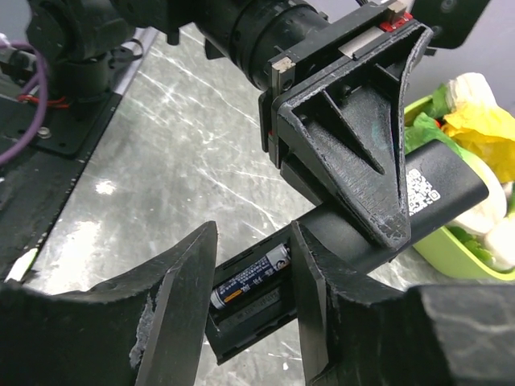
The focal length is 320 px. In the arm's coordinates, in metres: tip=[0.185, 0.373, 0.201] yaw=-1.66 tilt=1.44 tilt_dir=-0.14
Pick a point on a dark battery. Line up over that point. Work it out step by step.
Dark battery: pixel (276, 259)
Going straight down, the gripper lands at: (183, 312)
Error right in the image ≈ 0.012 m
Error up in the image ≈ -0.012 m (measured in the arm's xy plane; from this camera angle, the point appears above the landing spot)
Image right, in the arm's axes = (cos(yaw), sin(yaw)) = (cos(-1.66), sin(-1.66)) = (-0.089, -0.996)
Image up, in the arm's axes = (-sin(yaw), cos(yaw)) = (0.996, -0.089)
Move = error right × image right + error up × image up = 0.012 × (-0.089, -0.996) + (-0.012) × (0.996, -0.089) = (-0.013, -0.011) m
Goal = tip + move = (0.185, 0.373) + (-0.013, -0.011) = (0.172, 0.362) m
Length of the move = √((-0.013)² + (-0.011)²) = 0.017 m
Lined up before the move (within 0.02 m)? 0.017 < 0.02, so yes
